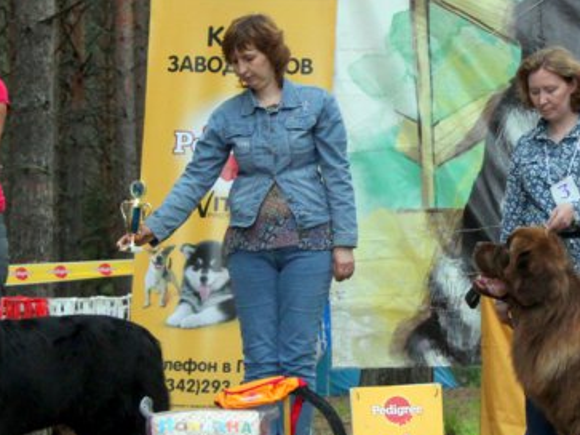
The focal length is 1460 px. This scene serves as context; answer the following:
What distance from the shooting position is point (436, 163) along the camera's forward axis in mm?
7226

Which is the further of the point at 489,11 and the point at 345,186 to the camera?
the point at 489,11

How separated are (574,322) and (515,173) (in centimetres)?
70

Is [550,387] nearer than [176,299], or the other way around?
[550,387]

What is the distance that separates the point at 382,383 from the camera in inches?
418

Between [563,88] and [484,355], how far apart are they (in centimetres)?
177

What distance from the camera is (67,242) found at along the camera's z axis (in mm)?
17685

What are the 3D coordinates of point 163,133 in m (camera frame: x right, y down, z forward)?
(-0.61, -0.41, 7.09)

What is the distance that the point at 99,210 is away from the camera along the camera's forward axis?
67.1 ft

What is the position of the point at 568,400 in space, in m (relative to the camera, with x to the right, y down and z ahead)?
(0.96, 0.63, 5.01)

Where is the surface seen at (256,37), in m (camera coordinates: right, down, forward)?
(-0.12, -0.66, 5.37)

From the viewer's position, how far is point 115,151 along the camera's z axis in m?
18.5

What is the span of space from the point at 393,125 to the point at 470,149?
15.8 inches

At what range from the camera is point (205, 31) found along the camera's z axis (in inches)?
278

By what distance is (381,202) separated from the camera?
23.7ft

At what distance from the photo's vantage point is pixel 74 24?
19666mm

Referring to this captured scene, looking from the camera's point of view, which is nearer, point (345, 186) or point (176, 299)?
point (345, 186)

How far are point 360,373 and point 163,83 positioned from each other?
3.34 meters

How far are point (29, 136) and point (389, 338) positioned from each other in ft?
7.39

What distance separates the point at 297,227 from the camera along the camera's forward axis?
17.6ft

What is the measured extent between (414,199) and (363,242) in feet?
1.10
